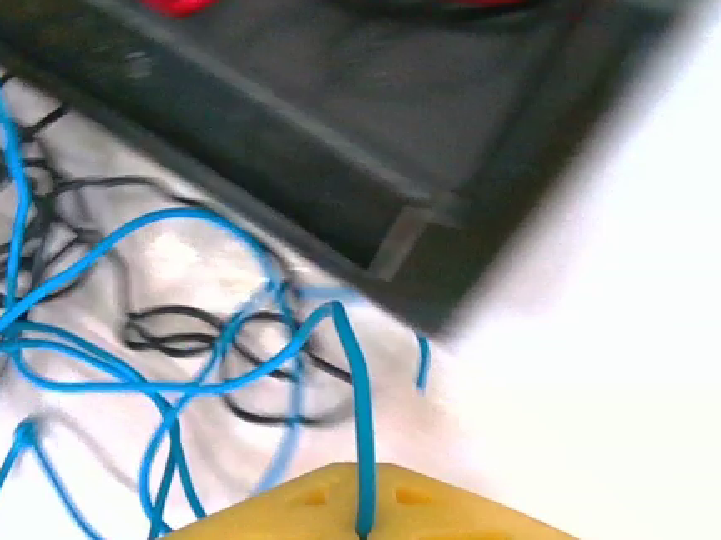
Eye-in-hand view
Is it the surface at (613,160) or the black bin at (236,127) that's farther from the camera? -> surface at (613,160)
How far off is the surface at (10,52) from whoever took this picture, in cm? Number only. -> 11.6
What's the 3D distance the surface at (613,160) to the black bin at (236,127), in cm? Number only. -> 8.3
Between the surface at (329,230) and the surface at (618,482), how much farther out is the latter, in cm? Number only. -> 2.9
